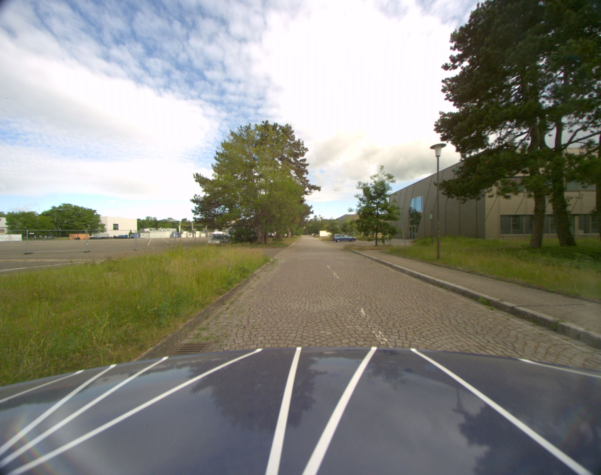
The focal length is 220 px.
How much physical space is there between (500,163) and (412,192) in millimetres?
31858

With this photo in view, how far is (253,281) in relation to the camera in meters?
8.42

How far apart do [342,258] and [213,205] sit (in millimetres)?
22594

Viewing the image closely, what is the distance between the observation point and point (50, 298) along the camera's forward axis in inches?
184

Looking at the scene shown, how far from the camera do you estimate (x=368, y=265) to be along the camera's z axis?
37.8 feet

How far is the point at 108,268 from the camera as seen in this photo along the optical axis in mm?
7667

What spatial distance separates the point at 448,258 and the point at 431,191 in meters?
28.1

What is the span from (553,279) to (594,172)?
4.60 metres

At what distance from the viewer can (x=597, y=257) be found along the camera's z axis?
451 inches

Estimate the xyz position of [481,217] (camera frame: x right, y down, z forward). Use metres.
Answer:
(19.67, -2.19, 24.27)

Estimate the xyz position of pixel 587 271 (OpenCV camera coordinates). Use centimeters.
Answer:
(990, 116, 772)

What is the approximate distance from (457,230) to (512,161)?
840 inches

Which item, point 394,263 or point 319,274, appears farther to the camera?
point 394,263

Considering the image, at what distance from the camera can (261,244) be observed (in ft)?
87.3

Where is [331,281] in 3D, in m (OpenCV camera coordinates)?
(1.07, 1.50, 7.66)

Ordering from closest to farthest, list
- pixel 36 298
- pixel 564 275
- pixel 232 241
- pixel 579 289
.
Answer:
1. pixel 36 298
2. pixel 579 289
3. pixel 564 275
4. pixel 232 241

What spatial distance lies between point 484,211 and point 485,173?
16.8 metres

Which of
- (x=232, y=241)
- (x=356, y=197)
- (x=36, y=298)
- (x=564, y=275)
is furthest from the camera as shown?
(x=232, y=241)

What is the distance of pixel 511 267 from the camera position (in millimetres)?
8734

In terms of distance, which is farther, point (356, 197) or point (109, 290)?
point (356, 197)

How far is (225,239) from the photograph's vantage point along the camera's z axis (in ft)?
93.2

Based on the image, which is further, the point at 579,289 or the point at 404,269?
the point at 404,269

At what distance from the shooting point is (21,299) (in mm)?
4468
